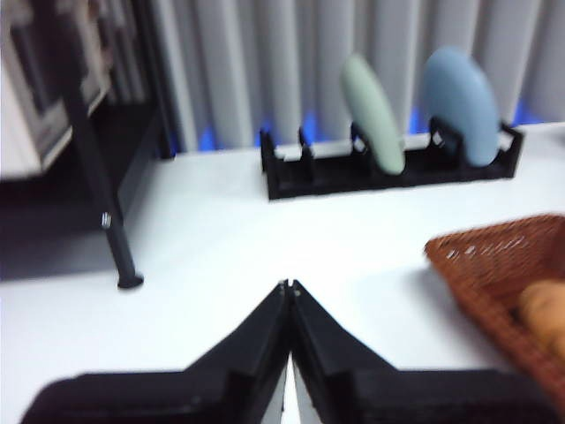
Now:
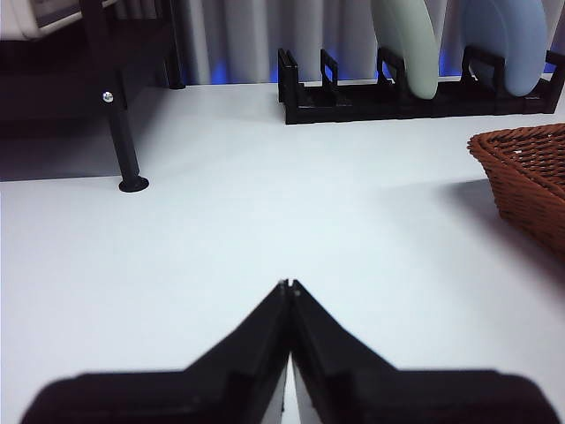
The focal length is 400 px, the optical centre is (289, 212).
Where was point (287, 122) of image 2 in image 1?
[270, 198]
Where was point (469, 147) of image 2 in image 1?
[426, 250]
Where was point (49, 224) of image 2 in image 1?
[56, 333]
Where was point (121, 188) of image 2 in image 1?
[119, 286]
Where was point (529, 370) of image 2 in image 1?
out of view
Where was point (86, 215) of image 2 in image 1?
[88, 321]
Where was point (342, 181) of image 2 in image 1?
[319, 269]
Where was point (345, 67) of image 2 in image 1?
[324, 129]
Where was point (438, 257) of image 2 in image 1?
[401, 356]
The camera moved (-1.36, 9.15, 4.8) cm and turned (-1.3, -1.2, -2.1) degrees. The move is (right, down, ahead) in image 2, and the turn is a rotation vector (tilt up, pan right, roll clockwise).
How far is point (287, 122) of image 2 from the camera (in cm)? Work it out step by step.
Match in image 1: (270, 198)
Lens distortion: small
Corrected for the turn = (270, 198) rotated by (1.3, 1.2, 2.1) degrees = (279, 188)
Shift in y = 188 - 122 = 66 px
Pixels from centre = 188 - 212 = -24 px
Depth = (focal length * move down - pixels from centre * move ahead) / shift = (400 * 9.15 - (-24) * 4.8) / 66 = (3660 - (-115.2)) / 66 = 3775.2 / 66 = 57.2 cm
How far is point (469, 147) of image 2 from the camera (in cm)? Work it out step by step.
Match in image 1: (426, 250)
Lens distortion: small
Corrected for the turn = (426, 250) rotated by (1.3, 1.2, 2.1) degrees = (434, 246)
Shift in y = 246 - 147 = 99 px
Pixels from centre = 246 - 212 = 34 px
Depth = (focal length * move down - pixels from centre * move ahead) / shift = (400 * 9.15 - 34 * 4.8) / 99 = (3660 - 163.2) / 99 = 3496.8 / 99 = 35.3 cm
